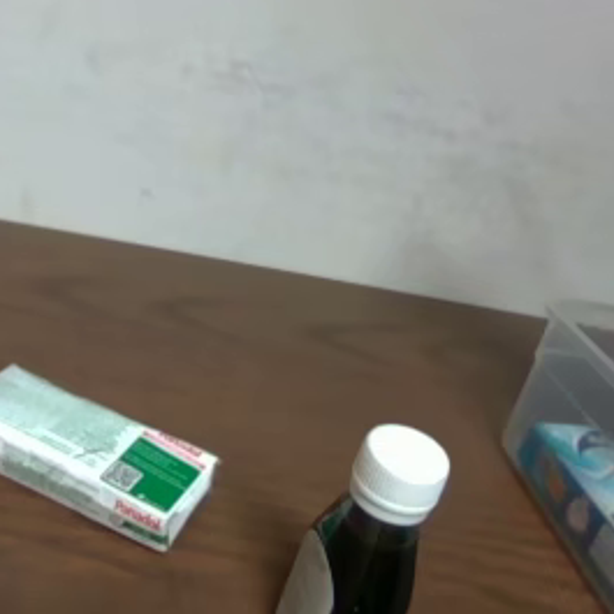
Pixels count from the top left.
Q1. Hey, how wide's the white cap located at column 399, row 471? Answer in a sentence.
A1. The width of the white cap located at column 399, row 471 is 28 mm.

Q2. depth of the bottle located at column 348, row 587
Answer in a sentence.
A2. The distance between the lens and the bottle located at column 348, row 587 is 261 mm.

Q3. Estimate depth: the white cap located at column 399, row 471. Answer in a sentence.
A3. In this image, the depth of the white cap located at column 399, row 471 is roughly 243 mm.

